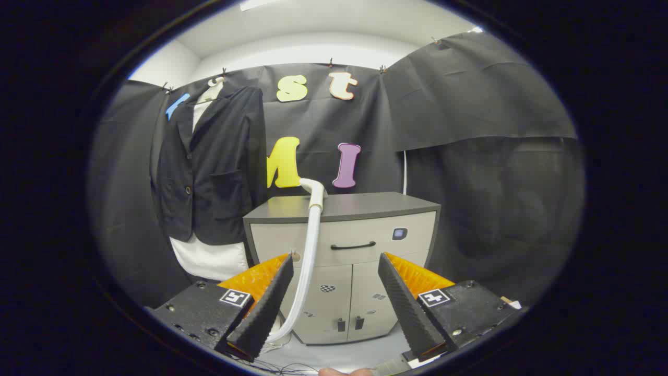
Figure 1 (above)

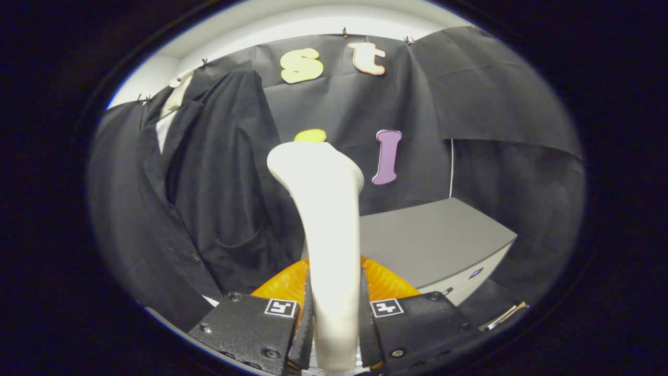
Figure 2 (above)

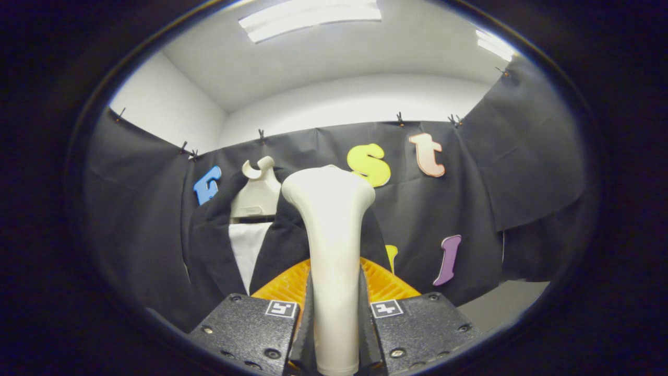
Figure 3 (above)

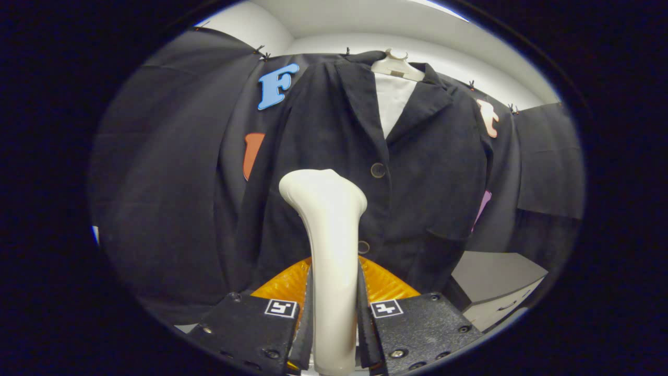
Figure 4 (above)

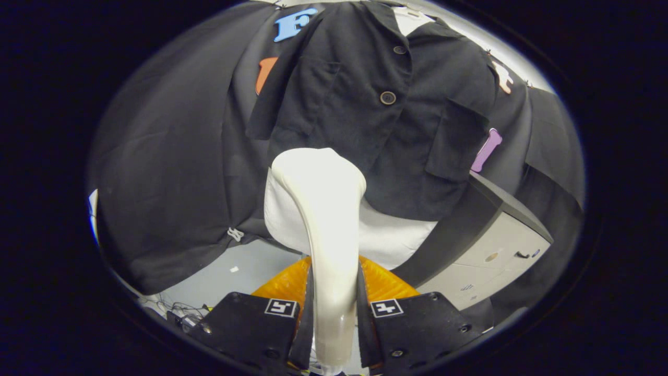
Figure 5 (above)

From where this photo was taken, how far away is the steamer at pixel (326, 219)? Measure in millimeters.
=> 121 mm
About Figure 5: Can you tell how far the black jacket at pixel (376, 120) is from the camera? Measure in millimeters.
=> 220 mm
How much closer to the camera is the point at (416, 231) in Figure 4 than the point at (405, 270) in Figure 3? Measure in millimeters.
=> 391 mm
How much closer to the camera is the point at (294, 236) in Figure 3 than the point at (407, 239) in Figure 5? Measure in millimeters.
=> 70 mm
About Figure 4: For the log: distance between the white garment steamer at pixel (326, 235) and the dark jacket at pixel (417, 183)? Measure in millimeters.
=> 176 mm
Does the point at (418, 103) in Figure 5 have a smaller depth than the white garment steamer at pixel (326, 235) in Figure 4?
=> no
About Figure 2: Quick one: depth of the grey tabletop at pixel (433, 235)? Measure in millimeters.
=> 357 mm
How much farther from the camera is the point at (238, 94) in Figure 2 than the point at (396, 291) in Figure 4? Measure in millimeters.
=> 138 mm
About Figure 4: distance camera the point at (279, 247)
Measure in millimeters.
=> 239 mm
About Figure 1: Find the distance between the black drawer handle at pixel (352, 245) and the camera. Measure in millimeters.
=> 404 mm
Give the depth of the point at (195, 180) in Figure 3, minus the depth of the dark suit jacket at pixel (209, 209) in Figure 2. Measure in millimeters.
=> 529 mm
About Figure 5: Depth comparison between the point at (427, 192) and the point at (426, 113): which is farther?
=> the point at (427, 192)
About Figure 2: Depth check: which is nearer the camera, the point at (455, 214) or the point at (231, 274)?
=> the point at (231, 274)
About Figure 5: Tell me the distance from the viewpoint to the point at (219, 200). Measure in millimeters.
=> 942 mm
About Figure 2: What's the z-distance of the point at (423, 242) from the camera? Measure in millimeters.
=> 338 mm
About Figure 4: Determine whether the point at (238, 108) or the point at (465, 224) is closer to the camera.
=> the point at (465, 224)
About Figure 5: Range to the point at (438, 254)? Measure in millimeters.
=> 281 mm
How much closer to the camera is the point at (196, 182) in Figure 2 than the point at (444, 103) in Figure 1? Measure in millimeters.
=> 305 mm
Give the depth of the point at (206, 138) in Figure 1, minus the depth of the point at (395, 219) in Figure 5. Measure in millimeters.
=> 102 mm
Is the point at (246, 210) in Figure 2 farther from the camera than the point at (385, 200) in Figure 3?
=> no
